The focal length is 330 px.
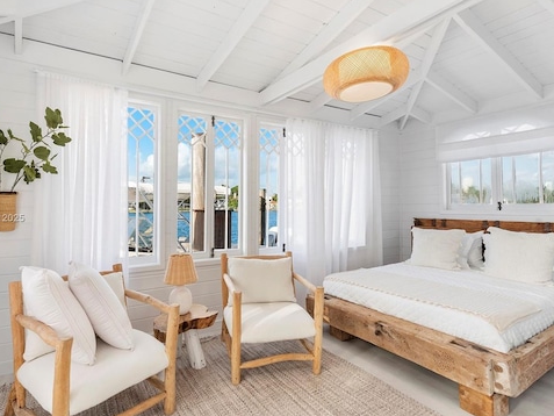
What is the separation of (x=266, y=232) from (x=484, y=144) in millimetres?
2735

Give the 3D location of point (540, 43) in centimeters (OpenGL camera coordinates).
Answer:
(229, 144, -321)

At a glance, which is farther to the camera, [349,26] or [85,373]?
[349,26]

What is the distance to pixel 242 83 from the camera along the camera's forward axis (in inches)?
136

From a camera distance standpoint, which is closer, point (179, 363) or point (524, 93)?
point (179, 363)

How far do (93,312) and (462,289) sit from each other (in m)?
2.68

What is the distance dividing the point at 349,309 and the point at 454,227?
2.28 metres

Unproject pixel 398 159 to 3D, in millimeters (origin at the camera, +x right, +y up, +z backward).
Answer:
(1749, 693, -5070)

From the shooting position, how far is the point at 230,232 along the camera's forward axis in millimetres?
3599

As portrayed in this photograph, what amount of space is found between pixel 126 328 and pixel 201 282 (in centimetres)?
151

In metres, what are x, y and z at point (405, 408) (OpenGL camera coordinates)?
(0.79, -1.24, -2.10)

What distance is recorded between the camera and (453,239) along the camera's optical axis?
3.78m

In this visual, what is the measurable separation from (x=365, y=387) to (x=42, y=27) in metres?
3.48

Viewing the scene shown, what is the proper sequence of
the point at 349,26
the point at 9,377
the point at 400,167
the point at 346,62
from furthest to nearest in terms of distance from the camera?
the point at 400,167 → the point at 349,26 → the point at 9,377 → the point at 346,62

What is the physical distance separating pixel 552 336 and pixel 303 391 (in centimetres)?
168

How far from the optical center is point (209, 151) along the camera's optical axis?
3434 millimetres

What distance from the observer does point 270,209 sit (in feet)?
12.8

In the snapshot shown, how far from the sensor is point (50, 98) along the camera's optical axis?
8.13 ft

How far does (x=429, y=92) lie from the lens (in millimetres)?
4272

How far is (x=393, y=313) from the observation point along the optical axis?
2667 millimetres

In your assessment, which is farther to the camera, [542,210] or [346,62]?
[542,210]

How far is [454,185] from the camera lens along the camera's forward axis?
14.7 ft

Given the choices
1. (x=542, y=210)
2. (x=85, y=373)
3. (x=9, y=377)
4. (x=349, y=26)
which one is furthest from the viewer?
(x=542, y=210)
